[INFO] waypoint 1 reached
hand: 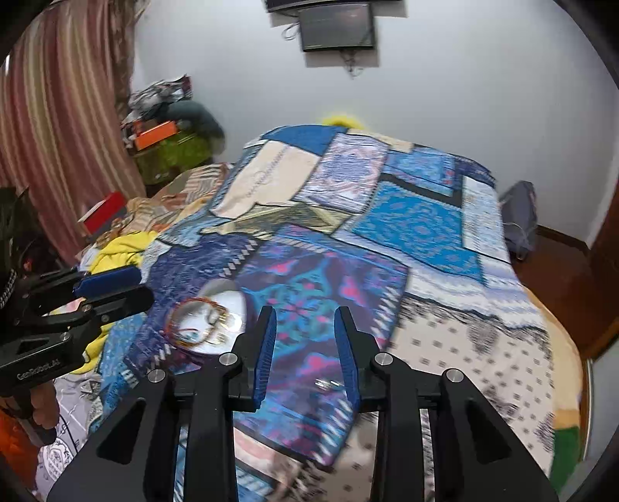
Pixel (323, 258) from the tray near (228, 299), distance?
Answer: About 5.0 in
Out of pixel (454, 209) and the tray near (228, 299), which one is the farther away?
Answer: Pixel (454, 209)
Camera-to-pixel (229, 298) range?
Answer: About 10.0 in
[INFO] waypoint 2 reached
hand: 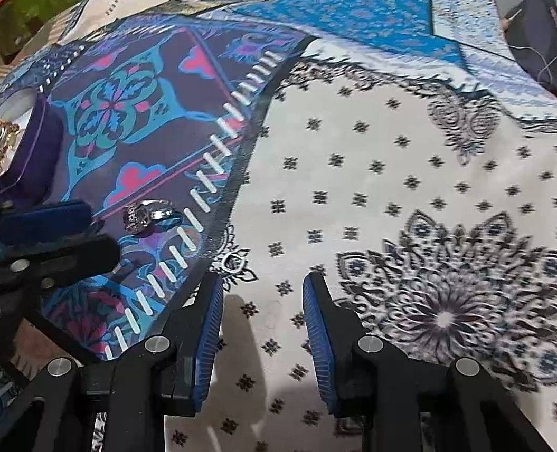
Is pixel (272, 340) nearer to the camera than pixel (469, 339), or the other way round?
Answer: Pixel (469, 339)
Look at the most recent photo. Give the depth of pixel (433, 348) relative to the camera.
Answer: About 4.0 in
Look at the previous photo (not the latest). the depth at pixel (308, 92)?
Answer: About 46.2 in
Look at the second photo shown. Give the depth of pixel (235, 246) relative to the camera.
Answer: About 6.1 in
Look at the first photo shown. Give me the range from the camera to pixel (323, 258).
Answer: About 11.9 in
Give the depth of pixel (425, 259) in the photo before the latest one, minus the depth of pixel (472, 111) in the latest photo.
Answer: 8.0 in
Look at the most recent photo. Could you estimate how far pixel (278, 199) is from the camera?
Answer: About 6.1 in
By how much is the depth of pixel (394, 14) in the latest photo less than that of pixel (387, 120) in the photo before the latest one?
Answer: 31.0 in
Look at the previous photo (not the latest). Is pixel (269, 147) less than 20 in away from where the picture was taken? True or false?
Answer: False
